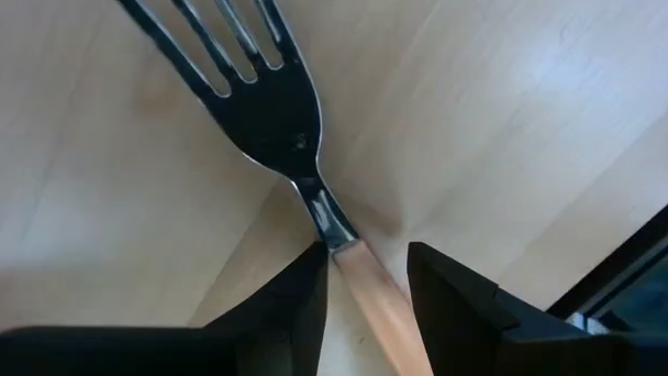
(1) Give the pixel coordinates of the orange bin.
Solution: This photo doesn't show any orange bin.
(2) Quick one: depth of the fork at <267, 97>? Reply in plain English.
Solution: Roughly 82 millimeters.
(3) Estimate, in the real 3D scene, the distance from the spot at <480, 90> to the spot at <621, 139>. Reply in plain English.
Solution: Approximately 64 millimeters.
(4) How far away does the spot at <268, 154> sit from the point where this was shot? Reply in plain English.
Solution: The spot at <268, 154> sits about 90 millimeters away.
